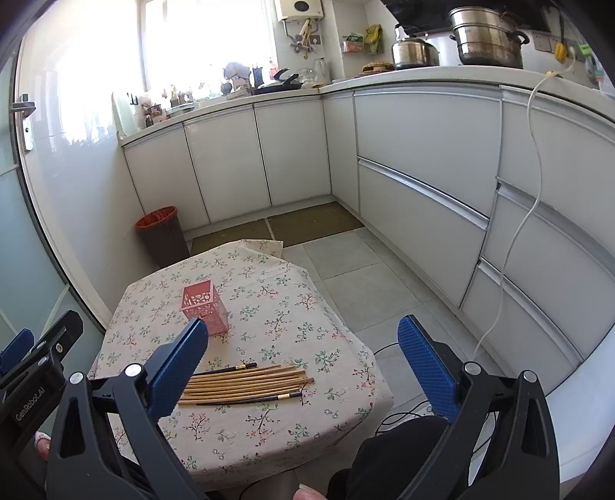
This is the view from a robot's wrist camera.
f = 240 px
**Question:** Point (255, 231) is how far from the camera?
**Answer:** 141.3 cm.

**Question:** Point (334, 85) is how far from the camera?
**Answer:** 93.9 cm.

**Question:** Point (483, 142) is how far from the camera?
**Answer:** 39.2 cm.

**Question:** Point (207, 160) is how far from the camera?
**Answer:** 119.4 cm.

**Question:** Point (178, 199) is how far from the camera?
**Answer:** 125.9 cm.

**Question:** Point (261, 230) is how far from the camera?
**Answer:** 140.4 cm.

